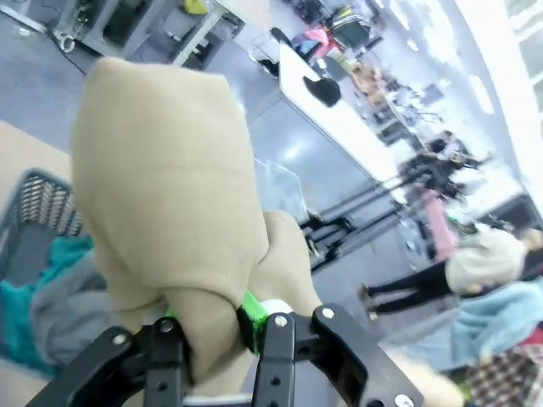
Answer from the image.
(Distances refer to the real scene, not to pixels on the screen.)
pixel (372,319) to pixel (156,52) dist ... 2.715 meters.
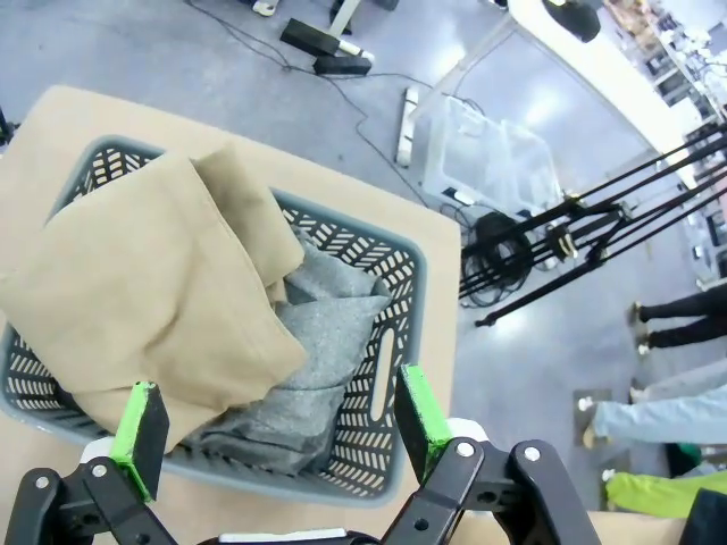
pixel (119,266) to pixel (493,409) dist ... 1.525 meters.
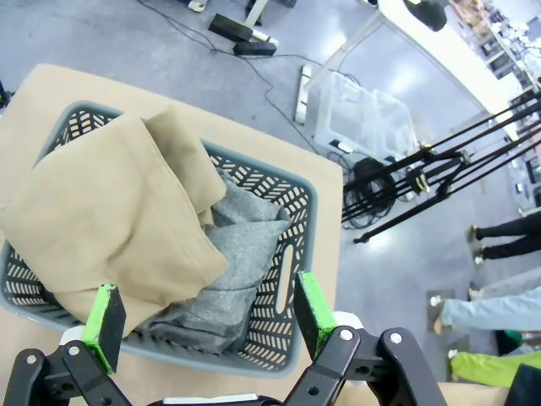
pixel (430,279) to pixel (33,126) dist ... 2.039 meters.
